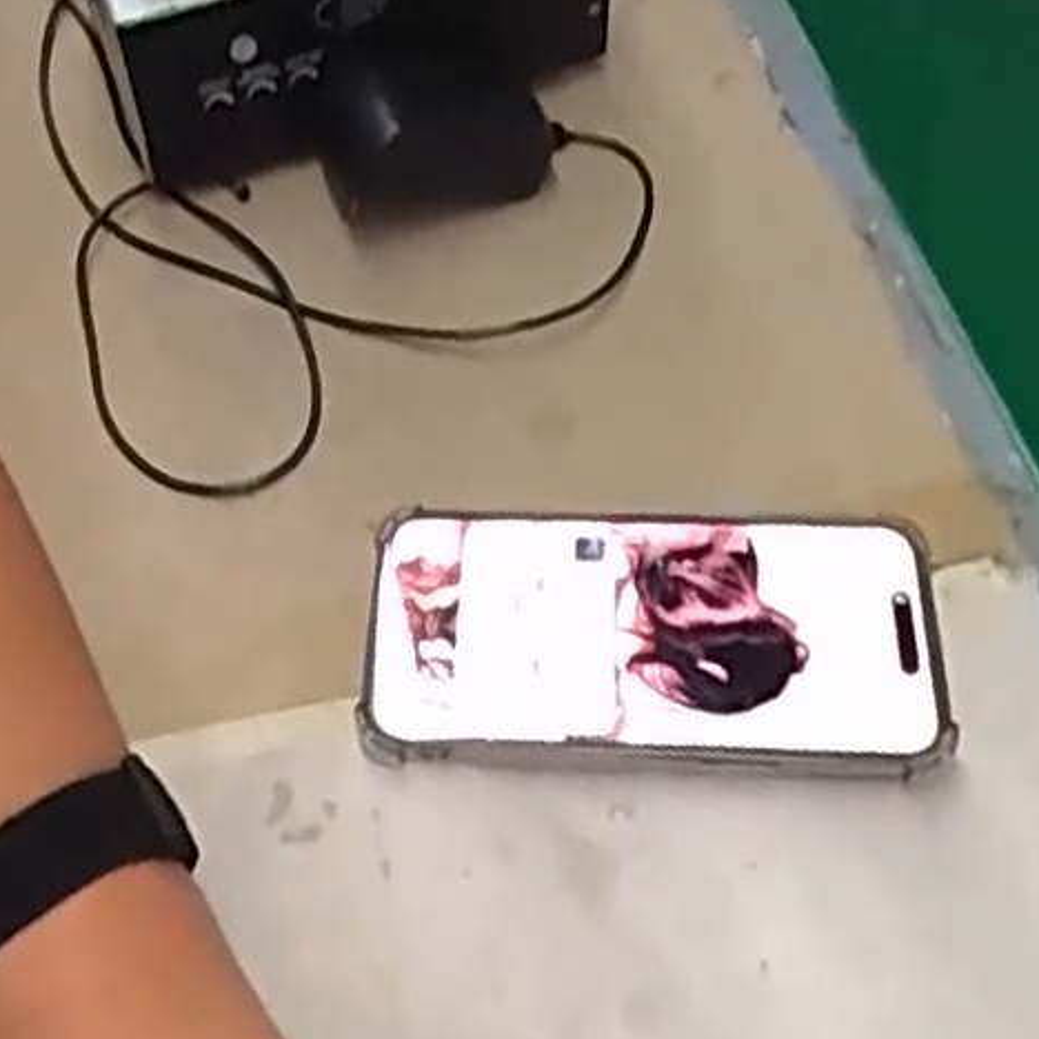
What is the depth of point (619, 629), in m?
0.41
